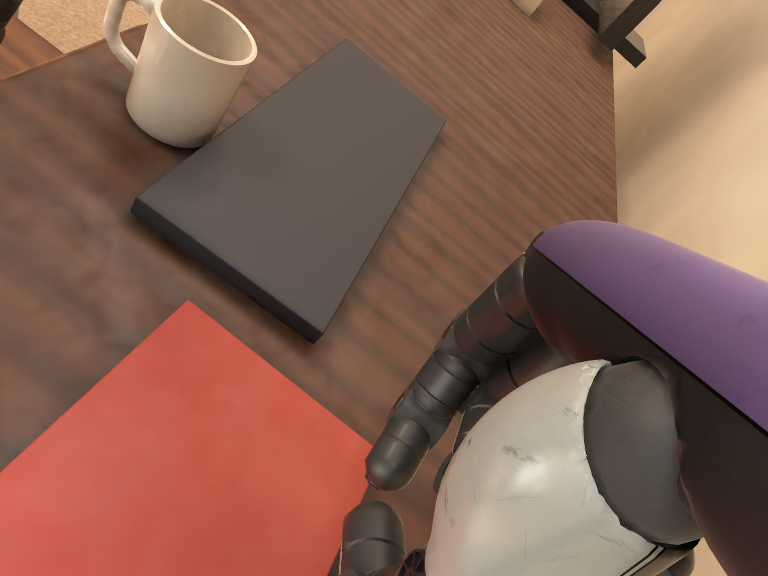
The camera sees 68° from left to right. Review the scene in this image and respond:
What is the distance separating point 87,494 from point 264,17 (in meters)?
0.56

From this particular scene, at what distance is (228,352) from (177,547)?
0.12 m

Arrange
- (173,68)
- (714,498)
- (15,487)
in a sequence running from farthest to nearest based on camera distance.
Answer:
(173,68), (15,487), (714,498)

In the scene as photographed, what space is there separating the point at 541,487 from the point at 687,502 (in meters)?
0.03

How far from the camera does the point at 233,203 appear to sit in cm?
43.6

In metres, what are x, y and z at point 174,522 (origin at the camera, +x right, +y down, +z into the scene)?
(-0.103, 0.115, 0.281)

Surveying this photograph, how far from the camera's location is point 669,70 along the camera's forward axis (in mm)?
2170

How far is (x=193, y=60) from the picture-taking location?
39.9cm

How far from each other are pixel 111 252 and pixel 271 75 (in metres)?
0.30

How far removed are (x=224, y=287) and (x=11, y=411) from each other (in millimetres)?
154

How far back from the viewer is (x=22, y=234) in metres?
0.35

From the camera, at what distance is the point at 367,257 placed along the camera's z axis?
49.0 cm

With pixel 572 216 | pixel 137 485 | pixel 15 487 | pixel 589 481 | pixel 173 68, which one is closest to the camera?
pixel 589 481

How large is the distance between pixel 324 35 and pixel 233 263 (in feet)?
1.41

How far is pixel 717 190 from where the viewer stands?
1.36m

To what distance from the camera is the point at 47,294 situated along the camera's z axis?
335mm

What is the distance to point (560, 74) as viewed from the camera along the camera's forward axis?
1.22m

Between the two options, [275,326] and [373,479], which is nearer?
[373,479]

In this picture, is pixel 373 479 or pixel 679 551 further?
pixel 373 479

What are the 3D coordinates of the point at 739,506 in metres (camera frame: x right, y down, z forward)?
(0.057, 0.035, 0.092)

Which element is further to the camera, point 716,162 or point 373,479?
point 716,162

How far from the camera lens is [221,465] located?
0.31 m

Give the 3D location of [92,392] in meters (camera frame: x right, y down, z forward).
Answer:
(-0.149, 0.054, 0.294)
